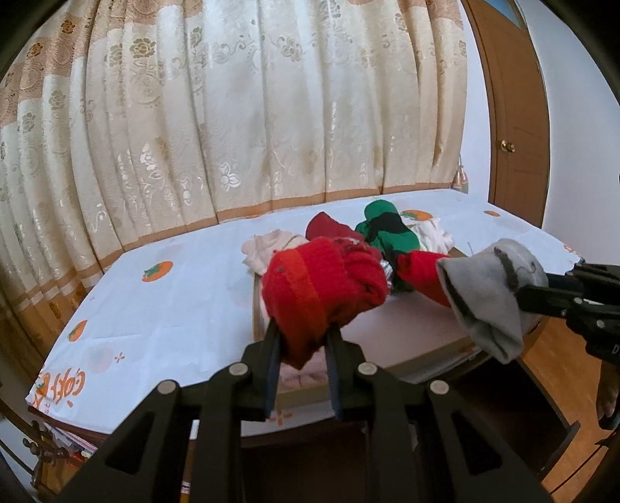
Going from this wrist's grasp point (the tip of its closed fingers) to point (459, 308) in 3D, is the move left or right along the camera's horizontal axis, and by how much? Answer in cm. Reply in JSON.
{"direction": "right", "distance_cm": 10.3}

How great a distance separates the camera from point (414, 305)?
0.270m

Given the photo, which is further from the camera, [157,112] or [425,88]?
[425,88]

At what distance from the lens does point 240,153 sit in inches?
21.90

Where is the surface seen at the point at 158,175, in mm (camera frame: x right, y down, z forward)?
(-392, -242, 520)

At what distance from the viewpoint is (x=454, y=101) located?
54.2 centimetres

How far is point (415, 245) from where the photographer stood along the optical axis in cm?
28.4

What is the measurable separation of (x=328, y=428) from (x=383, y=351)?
9.6cm

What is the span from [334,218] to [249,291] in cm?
30.8

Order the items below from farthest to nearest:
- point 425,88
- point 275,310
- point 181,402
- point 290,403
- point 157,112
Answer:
point 425,88
point 157,112
point 290,403
point 275,310
point 181,402

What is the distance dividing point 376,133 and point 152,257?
712 millimetres

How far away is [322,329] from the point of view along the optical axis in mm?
103

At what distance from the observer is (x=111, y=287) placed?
41.0 centimetres

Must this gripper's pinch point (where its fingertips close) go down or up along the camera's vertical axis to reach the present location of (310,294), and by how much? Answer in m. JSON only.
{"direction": "up", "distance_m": 0.021}

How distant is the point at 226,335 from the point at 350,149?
584 mm

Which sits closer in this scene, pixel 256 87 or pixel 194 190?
pixel 256 87

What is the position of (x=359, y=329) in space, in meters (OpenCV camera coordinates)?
(0.062, 0.073, 0.253)

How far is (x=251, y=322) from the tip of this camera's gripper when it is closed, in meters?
0.173

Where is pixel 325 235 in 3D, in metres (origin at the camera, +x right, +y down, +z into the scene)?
(0.030, -0.041, 0.329)

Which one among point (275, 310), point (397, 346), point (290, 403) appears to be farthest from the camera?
point (397, 346)

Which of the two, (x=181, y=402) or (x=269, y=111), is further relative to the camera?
(x=269, y=111)

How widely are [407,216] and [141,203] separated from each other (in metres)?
0.711

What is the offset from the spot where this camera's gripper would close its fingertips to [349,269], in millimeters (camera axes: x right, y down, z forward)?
(24, -32, -9)

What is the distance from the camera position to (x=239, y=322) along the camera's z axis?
0.289 m

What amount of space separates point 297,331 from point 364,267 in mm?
51

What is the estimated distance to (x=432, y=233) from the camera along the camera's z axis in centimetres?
30.0

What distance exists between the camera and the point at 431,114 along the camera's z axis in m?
0.562
